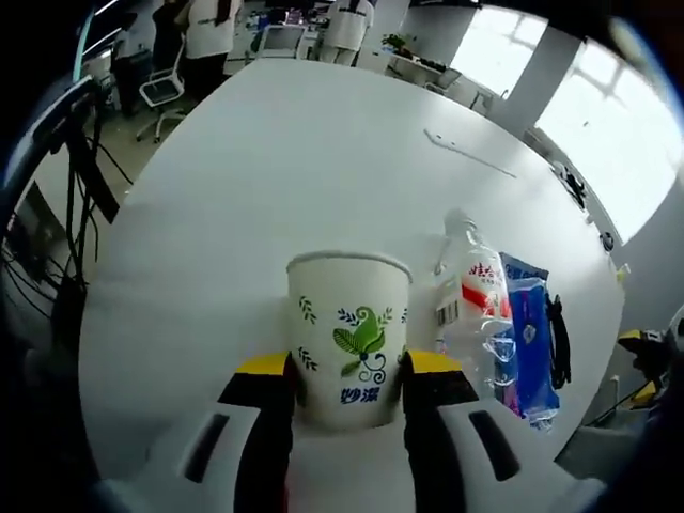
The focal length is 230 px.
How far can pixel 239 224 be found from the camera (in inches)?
6.84

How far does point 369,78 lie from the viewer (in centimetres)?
57.5

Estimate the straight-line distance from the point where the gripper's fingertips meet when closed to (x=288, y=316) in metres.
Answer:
0.046

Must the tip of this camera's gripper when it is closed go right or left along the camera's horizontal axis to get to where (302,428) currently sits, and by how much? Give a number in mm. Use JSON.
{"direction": "left", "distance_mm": 26}

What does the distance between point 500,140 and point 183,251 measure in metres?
0.970

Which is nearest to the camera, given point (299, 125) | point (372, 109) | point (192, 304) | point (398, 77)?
point (192, 304)

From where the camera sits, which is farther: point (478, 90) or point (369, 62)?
point (478, 90)

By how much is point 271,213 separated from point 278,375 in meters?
0.143

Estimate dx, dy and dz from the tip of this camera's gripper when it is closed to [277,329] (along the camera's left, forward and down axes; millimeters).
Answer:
(45, 15, 0)

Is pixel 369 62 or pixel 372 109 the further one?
pixel 369 62

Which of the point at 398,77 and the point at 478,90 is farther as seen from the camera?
the point at 398,77

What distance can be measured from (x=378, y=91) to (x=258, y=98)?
1.121 ft

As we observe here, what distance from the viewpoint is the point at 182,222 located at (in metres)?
0.159

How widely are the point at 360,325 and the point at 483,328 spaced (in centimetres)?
9.3

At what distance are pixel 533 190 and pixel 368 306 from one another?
2.176 feet

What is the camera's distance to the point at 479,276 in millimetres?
137

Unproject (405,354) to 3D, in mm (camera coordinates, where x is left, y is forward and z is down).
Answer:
(-28, 102, 49)

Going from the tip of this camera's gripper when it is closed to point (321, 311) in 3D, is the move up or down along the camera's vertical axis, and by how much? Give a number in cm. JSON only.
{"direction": "up", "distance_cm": 2.8}

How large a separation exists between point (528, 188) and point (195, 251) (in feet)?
2.271

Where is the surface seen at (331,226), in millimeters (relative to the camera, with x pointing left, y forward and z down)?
(15, 197, -25)

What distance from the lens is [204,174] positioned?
0.194m

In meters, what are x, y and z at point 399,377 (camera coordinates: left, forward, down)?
(-0.023, 0.092, 0.057)

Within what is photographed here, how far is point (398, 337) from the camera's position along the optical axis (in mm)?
95

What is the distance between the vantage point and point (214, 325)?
0.128 metres

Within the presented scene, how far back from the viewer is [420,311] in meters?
0.174

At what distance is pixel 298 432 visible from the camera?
0.106 m

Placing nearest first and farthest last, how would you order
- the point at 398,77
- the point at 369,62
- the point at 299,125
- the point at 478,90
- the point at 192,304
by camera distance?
the point at 192,304 → the point at 299,125 → the point at 369,62 → the point at 478,90 → the point at 398,77
